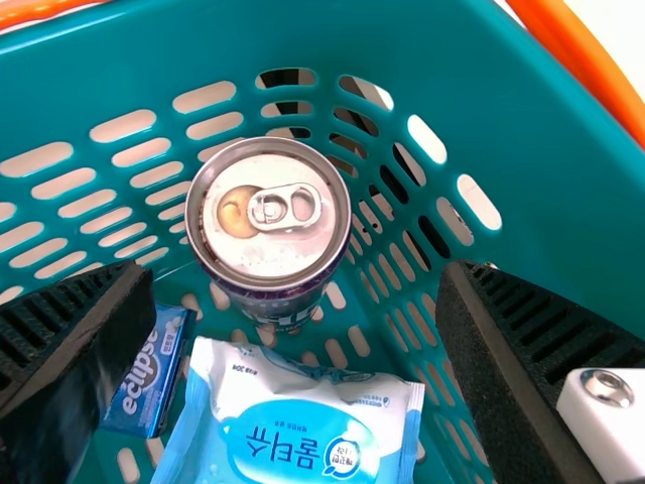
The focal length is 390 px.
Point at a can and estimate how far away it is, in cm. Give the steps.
Pixel: (269, 211)
Edges: (228, 294), (305, 145)
Size in pixels = sqrt((305 - 228)^2 + (294 - 145)^2) = 168 px
Physical size ≈ 5.7 cm
Distance = focal length * physical size / size in pixels = 390 * 5.7 / 168 = 13.2 cm
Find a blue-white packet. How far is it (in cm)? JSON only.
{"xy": [265, 418], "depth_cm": 19.8}
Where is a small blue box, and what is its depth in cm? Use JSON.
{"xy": [137, 412], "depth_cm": 22.5}
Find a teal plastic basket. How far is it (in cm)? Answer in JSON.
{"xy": [558, 170], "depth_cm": 10.1}
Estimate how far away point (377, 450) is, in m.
0.20
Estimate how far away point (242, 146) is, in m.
0.14
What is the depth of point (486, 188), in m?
0.13
